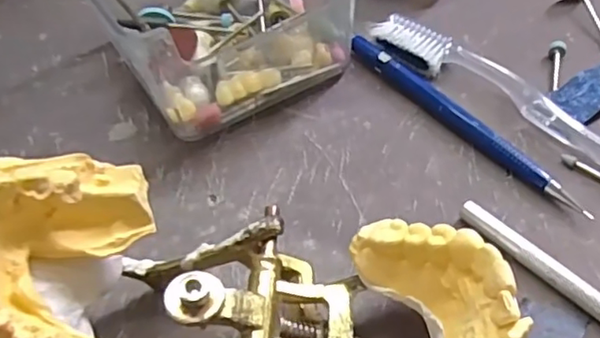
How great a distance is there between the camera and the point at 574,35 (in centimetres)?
27.6

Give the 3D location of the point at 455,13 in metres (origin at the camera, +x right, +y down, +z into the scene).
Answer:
(0.079, -0.078, 0.297)

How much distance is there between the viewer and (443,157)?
0.24 m

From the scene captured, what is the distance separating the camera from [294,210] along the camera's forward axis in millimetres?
232

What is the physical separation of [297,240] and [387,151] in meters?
0.05

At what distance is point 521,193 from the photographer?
0.22 metres

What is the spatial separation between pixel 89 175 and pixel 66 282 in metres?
0.03

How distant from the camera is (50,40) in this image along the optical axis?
1.012ft

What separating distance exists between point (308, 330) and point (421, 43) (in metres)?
0.14

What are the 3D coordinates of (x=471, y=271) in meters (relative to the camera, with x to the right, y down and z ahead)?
(0.048, 0.028, 0.158)

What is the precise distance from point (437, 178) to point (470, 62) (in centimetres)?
6.1

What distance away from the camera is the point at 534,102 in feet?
0.79

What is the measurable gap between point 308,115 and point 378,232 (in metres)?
0.10

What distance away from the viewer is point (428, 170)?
23.7 cm

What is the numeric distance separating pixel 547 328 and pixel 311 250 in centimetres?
8.8

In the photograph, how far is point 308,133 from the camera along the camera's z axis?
255mm

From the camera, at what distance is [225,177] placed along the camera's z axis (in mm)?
246

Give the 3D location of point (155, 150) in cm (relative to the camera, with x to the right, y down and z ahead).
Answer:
(-5.7, -0.7, 25.8)
